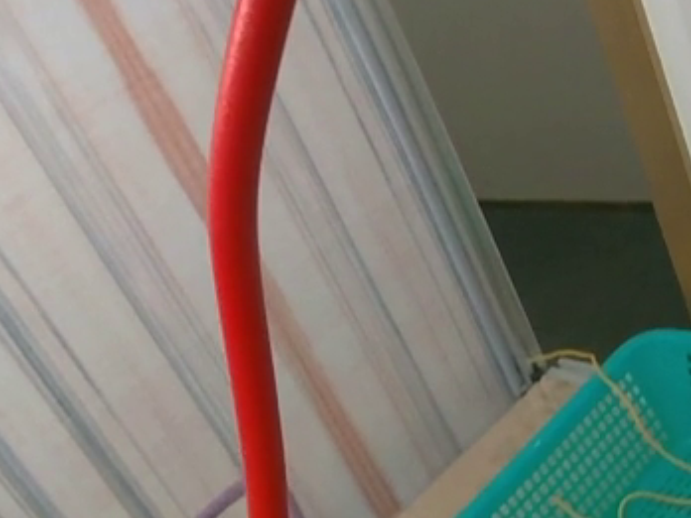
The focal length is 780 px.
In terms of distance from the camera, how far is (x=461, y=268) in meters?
0.93

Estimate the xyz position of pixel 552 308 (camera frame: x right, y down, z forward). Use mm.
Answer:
(659, 162, 2567)

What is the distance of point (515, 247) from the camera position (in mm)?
3053

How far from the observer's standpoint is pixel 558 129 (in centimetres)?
288.1

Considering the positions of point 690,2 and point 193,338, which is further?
point 193,338

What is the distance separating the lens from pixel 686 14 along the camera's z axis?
2.221 feet

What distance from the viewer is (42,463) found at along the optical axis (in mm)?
691

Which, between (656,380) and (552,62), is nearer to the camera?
(656,380)

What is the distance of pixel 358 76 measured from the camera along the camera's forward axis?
844 millimetres

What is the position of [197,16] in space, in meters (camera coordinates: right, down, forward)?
(-0.141, -0.229, 0.747)

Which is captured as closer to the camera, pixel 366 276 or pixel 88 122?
pixel 88 122

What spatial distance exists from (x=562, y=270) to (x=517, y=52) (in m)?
0.77

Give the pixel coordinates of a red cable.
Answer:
(249, 235)

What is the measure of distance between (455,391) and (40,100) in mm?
575

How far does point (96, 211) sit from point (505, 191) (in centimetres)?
276.6

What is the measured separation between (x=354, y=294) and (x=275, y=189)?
0.15m

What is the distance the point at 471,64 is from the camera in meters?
3.01

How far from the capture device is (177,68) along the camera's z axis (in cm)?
73.9
